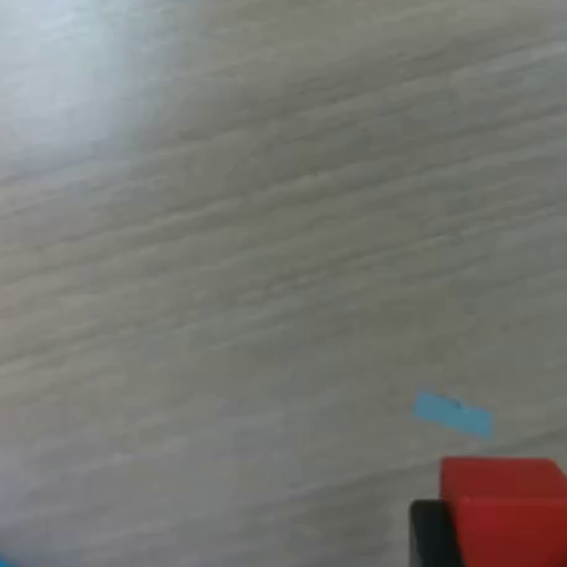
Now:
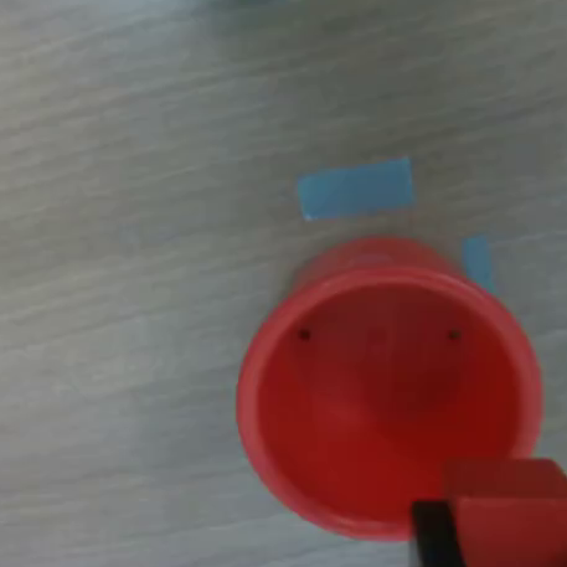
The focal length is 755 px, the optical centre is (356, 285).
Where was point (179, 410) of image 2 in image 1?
out of view
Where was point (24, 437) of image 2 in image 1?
out of view
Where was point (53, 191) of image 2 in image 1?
out of view
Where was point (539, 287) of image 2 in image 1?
out of view
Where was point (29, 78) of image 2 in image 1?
out of view
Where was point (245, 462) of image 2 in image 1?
out of view
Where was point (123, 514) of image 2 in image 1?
out of view
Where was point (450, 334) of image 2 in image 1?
out of view
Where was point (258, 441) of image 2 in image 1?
out of view
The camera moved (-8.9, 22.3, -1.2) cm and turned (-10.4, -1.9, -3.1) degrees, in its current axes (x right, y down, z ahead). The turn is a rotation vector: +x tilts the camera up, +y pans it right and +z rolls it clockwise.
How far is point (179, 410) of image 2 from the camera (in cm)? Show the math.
Match in image 1: out of view, so can't triangulate
Estimated depth: about 31.6 cm
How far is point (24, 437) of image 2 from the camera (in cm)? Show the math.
Match in image 1: out of view, so can't triangulate
Estimated depth: about 31.9 cm
